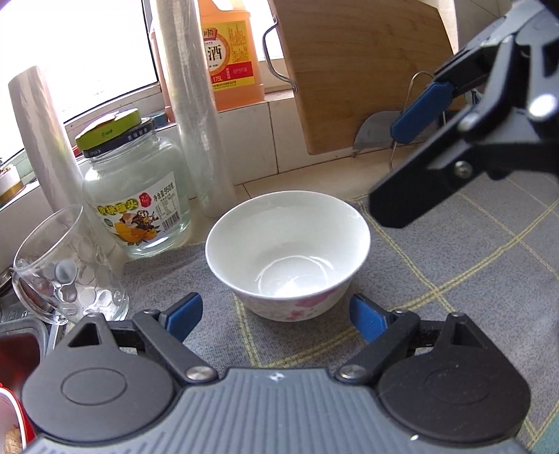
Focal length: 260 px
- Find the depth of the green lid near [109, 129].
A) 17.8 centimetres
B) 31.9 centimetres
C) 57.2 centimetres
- A)
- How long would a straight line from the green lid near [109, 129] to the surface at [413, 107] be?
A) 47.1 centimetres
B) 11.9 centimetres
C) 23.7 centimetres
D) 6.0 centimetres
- C)
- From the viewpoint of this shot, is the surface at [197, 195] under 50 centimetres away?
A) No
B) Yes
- B)
